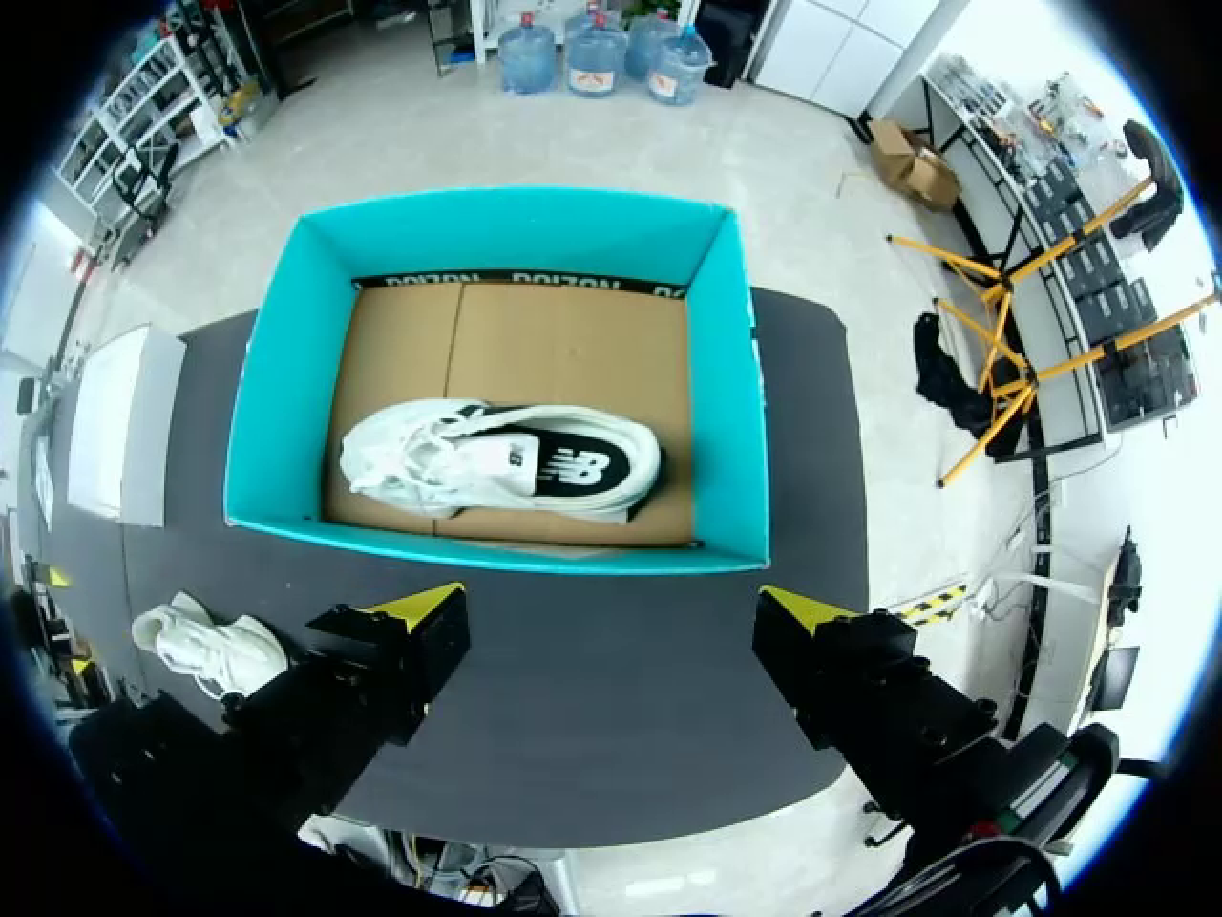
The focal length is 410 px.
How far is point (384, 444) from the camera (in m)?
0.298
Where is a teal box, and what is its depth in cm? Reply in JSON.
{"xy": [669, 247], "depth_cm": 34.5}
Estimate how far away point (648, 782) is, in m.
0.343
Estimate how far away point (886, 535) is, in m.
1.253
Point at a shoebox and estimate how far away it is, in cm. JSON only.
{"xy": [604, 300], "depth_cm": 41.8}
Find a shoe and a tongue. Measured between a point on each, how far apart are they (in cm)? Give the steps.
Shoe: at (434, 457), depth ≈ 29.7 cm
Tongue: at (506, 457), depth ≈ 29.6 cm
Offset in the image plane ≈ 6.1 cm
Depth offset = 29.7 - 29.6 = 0.1 cm
Total distance = √(offset in the image plane² + depth offset²) = √(6.1² + 0.1²) = 6.1 cm
